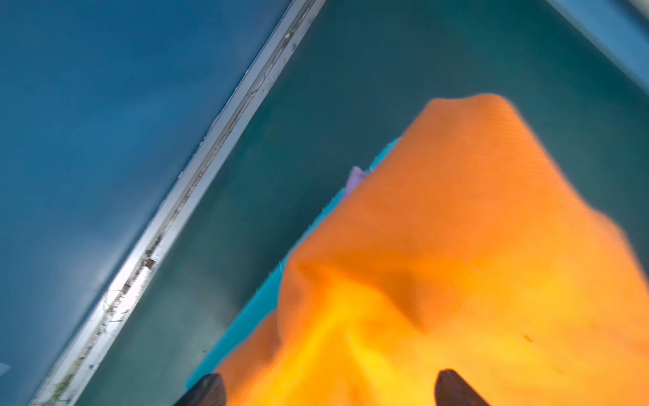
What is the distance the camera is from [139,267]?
0.826 ft

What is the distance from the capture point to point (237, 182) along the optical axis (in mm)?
253

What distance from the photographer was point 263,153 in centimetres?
25.4

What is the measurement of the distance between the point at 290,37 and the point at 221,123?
0.331 feet

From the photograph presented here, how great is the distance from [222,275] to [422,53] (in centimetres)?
27.7

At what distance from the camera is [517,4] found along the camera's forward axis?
0.862ft

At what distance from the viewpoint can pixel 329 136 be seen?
25.5 cm

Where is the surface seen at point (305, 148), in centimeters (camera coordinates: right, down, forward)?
(-1.7, -4.8, 25.4)

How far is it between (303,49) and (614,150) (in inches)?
13.05

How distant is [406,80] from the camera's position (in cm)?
25.6

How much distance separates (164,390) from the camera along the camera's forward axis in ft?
0.825

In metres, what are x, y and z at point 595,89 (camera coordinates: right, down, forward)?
(0.278, -0.109, 0.264)

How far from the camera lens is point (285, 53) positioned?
256 mm

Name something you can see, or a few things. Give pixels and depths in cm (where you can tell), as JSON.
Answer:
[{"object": "frame rail", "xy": [186, 199], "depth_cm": 25.3}, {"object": "orange cloth", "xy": [468, 256]}]

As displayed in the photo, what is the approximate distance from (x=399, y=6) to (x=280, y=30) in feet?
0.379
